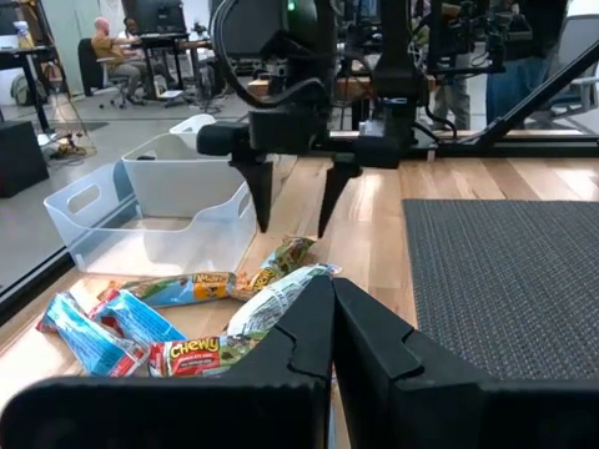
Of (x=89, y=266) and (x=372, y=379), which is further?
(x=89, y=266)

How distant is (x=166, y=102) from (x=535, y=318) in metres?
5.29

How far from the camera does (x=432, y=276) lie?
387 millimetres

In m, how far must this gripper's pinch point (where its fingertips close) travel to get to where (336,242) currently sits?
0.35

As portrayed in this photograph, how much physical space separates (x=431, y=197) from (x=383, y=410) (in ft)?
1.73

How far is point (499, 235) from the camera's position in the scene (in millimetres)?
450

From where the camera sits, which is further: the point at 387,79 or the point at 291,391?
the point at 387,79

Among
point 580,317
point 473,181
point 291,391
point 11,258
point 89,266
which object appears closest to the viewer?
point 291,391

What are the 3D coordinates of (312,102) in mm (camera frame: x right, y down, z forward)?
(11, -101, 337)

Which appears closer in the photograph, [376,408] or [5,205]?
[376,408]

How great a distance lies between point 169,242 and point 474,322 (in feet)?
0.95

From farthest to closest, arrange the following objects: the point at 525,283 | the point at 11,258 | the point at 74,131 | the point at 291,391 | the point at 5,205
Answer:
the point at 74,131 > the point at 5,205 > the point at 11,258 > the point at 525,283 > the point at 291,391

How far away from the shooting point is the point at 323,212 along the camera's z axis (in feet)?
1.29

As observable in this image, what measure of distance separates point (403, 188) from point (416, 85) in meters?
0.18

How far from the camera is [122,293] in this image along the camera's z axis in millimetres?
341

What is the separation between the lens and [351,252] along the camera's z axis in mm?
439

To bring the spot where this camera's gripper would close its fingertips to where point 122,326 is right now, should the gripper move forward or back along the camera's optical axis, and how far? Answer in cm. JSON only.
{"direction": "forward", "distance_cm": 21.0}

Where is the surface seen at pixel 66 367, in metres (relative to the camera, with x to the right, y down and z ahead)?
(-0.182, 0.111, 0.311)

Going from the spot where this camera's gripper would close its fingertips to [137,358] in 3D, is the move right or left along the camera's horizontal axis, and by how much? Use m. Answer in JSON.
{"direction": "left", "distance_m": 0.128}

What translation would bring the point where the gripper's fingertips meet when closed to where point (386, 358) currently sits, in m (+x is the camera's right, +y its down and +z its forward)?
(0.004, 0.001, -0.045)

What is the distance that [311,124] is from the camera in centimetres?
32.5

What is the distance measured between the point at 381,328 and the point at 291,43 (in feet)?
0.94

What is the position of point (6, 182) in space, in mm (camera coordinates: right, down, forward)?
(-2046, -292, 2802)

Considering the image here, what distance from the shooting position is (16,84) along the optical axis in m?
3.67

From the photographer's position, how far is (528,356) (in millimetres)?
290

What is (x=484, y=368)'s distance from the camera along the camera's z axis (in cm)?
28.2

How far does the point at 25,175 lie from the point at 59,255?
3062 mm
